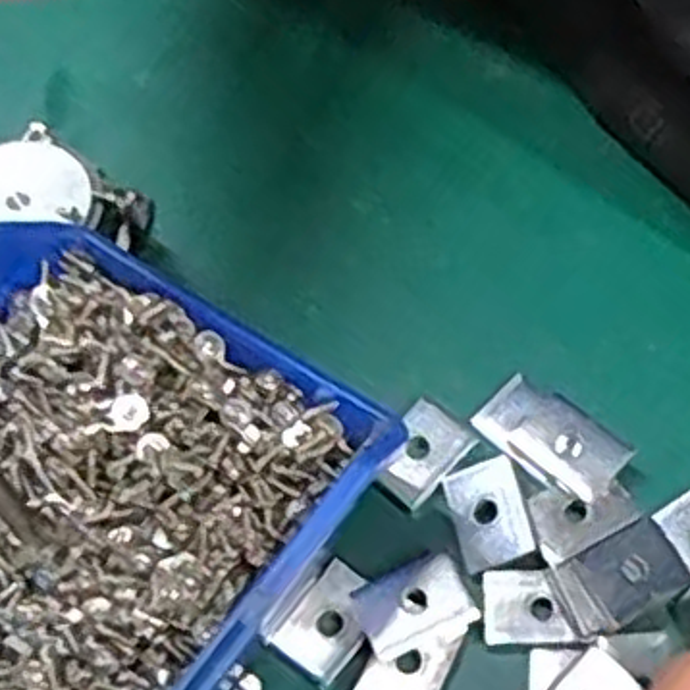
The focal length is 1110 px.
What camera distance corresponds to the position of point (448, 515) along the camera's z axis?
0.29 meters

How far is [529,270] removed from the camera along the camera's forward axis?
329mm

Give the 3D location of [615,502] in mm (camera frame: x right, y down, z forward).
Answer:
(70, 40, 279)

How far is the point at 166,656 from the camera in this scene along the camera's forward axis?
233mm

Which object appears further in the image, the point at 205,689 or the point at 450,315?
the point at 450,315

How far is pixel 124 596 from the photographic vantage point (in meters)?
0.24

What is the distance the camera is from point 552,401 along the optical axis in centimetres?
29.1

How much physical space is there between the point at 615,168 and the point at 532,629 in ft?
0.49

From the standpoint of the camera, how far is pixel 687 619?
10.31 inches

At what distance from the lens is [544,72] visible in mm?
360

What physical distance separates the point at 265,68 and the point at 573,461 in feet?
0.56

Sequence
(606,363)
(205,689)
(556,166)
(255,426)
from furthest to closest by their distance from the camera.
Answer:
(556,166) > (606,363) > (255,426) > (205,689)

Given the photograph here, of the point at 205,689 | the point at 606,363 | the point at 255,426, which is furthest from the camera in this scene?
the point at 606,363

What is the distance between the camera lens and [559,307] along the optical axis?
32.1cm

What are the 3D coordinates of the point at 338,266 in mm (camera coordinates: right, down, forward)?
(-1, -22, 336)

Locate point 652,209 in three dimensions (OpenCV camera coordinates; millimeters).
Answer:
(92, -40, 335)

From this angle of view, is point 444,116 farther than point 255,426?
Yes

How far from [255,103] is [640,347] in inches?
5.72

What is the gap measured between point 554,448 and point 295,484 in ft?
0.24

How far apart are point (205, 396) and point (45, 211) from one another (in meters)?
0.08

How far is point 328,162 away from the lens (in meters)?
0.36

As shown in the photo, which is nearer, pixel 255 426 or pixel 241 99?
pixel 255 426
